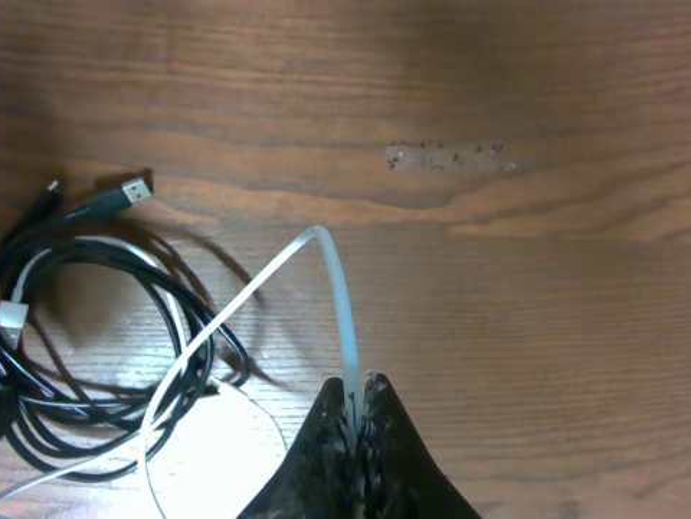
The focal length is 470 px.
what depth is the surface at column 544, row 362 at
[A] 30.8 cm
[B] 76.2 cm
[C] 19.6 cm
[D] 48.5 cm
[A]
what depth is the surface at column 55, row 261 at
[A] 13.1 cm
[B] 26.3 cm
[B]
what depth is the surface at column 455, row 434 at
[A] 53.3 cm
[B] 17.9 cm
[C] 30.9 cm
[C]
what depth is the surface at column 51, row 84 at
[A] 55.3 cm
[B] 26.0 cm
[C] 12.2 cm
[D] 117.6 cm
[B]
